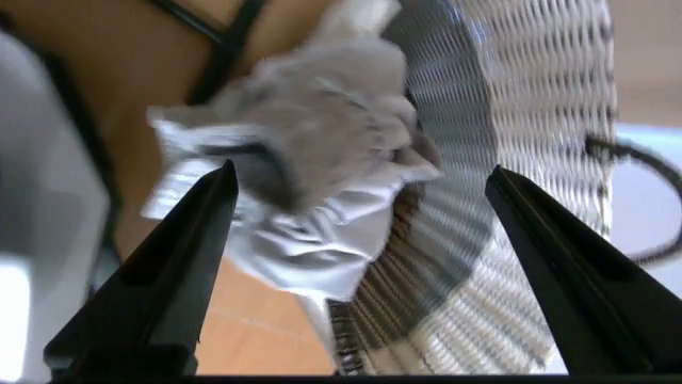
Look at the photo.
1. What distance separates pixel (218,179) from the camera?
5.8 in or so.
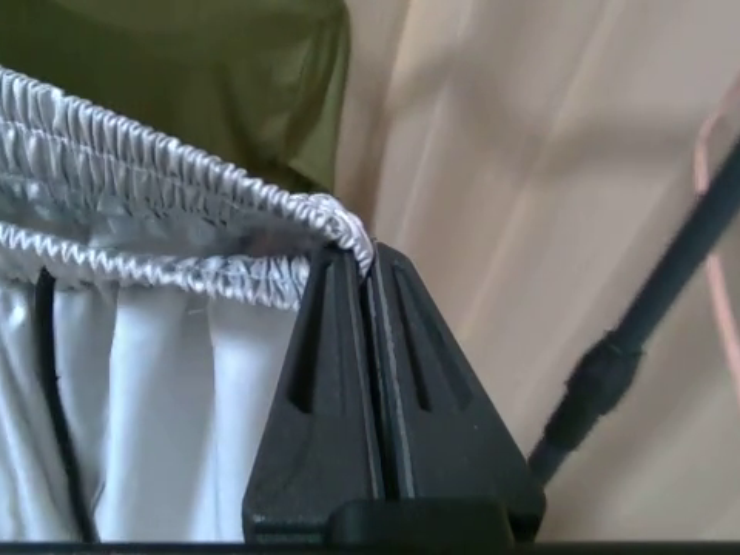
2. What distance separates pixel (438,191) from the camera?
23.4 in or so.
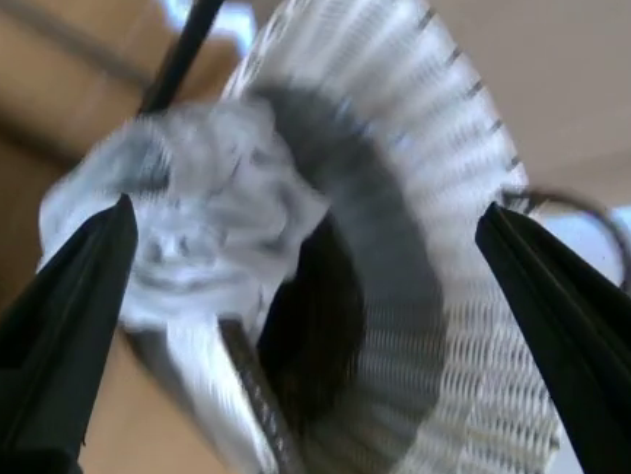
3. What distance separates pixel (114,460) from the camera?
25.5 in or so.
